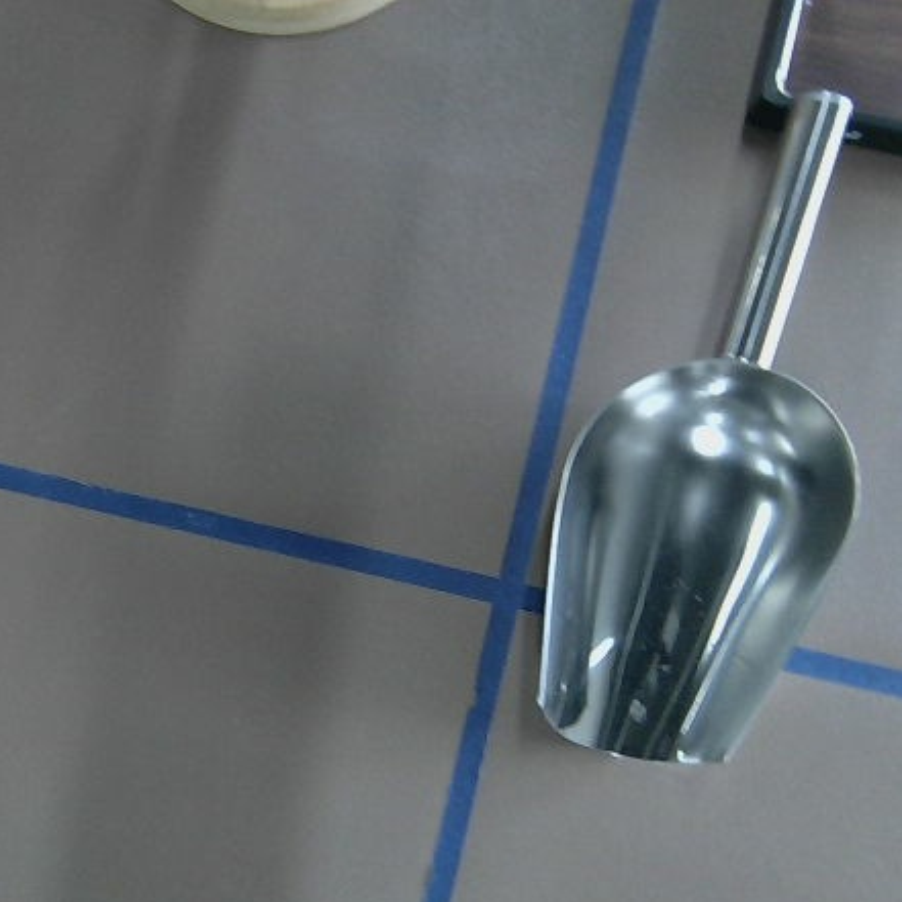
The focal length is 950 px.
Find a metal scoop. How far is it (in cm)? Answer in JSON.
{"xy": [700, 563], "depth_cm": 33.0}
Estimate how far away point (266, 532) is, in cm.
37.0
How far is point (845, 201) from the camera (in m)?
0.371
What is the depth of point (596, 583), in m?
0.340
